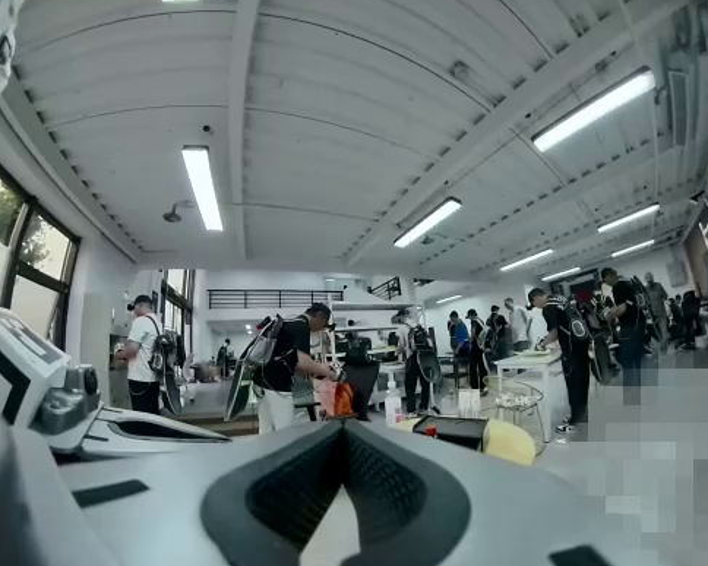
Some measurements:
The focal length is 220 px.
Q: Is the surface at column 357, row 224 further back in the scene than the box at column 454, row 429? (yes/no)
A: Yes.
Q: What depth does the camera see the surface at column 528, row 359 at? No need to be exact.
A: 6 feet.
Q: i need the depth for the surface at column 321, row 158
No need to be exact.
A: 7 feet.
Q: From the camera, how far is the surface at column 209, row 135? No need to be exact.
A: 5 feet.
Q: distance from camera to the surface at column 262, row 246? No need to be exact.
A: 12 feet.
